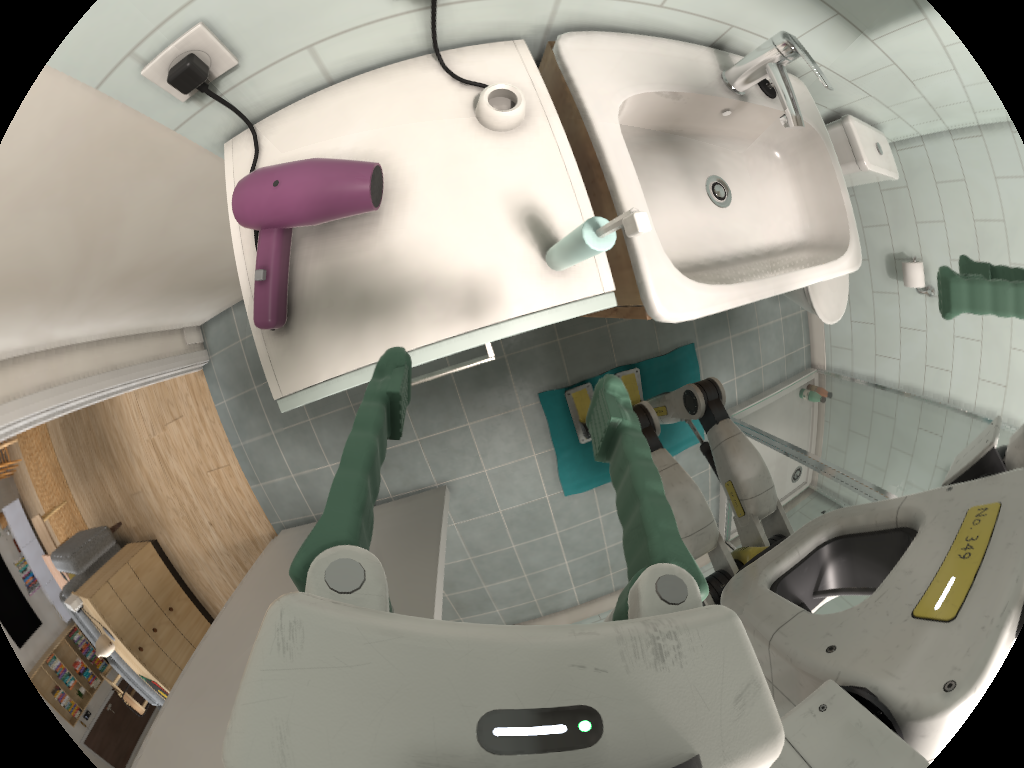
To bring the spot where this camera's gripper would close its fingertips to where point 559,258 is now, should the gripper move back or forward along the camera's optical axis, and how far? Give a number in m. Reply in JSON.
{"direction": "forward", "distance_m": 0.136}

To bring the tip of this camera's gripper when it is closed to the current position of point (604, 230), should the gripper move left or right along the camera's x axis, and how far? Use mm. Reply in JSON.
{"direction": "right", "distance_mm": 71}

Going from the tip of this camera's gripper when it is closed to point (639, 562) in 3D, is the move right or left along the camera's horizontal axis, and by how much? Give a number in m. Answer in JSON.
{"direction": "right", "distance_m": 0.043}

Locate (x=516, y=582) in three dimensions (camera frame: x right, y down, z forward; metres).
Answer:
(0.021, 0.937, 1.423)

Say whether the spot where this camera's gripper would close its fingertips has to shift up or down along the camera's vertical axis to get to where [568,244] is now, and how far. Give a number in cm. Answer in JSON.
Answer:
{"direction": "up", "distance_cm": 12.2}

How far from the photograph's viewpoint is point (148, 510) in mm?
1110

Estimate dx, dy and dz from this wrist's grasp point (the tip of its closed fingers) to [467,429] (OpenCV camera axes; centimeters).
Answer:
(-15.9, 16.5, 106.5)

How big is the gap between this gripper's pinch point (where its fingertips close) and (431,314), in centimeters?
21.5

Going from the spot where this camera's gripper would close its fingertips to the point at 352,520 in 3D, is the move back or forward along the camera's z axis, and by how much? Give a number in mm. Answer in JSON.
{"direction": "back", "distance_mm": 100}

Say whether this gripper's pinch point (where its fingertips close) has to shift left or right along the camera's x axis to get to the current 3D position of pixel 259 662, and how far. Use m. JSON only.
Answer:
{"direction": "left", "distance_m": 0.035}

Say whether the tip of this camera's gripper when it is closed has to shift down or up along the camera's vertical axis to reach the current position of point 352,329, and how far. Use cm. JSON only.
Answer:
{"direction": "up", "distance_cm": 6.4}

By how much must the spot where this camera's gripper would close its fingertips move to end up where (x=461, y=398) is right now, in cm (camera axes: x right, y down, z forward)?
(-17.7, 4.9, 103.9)

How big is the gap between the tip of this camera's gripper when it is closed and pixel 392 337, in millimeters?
228

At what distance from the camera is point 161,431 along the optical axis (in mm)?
1056

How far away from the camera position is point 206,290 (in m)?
0.741

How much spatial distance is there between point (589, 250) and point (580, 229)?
1.8 cm

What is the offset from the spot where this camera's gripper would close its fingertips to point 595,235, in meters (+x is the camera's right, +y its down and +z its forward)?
(0.068, -0.115, 0.059)

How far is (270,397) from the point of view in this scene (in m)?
1.119

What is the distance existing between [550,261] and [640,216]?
0.178 m
